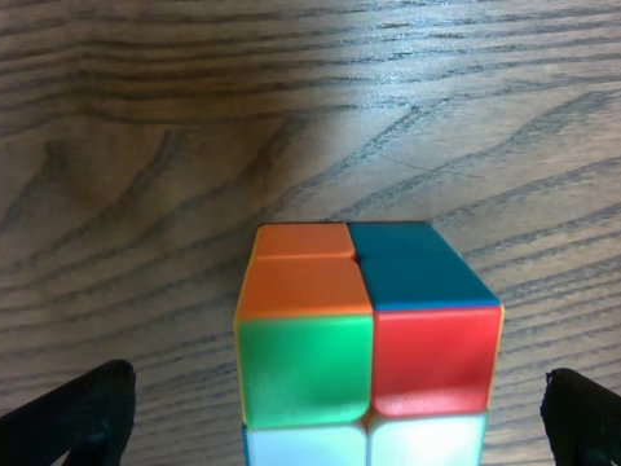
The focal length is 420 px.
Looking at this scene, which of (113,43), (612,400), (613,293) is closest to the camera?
(612,400)

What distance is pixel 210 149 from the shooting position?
0.12 metres

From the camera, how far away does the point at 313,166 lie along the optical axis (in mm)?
117

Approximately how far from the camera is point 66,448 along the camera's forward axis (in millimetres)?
76

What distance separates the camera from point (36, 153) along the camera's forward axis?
115mm

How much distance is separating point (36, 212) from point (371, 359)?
10.1cm

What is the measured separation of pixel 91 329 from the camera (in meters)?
0.13

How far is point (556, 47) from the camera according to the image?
0.11 m

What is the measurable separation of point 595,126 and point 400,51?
0.199ft

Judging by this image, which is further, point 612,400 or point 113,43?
point 113,43

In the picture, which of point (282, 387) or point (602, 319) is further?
point (602, 319)

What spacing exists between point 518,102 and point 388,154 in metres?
0.04

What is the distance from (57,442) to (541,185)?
13.0cm

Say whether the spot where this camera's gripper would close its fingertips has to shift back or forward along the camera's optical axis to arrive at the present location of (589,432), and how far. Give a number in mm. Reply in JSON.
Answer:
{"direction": "back", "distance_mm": 20}

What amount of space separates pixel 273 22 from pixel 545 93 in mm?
75

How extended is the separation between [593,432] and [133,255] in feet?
0.39

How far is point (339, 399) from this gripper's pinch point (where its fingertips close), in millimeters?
14

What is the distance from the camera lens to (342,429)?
0.275 feet

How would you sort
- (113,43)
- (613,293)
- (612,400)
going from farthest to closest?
(613,293), (113,43), (612,400)

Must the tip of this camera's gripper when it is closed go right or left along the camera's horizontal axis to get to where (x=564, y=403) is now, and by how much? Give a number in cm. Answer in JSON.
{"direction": "right", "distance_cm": 4.7}

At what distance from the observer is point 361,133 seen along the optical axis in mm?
114

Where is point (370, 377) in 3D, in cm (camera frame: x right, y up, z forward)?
(1.2, -2.8, 8.0)

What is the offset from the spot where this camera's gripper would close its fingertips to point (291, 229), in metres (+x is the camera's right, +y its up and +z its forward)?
(-0.011, 0.035, 0.022)

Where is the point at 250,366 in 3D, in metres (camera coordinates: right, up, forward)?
(-0.011, -0.025, 0.078)

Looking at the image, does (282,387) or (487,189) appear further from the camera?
(487,189)

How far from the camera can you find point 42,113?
11.2 centimetres

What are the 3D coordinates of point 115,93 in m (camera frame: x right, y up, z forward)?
(-0.049, 0.035, 0.110)
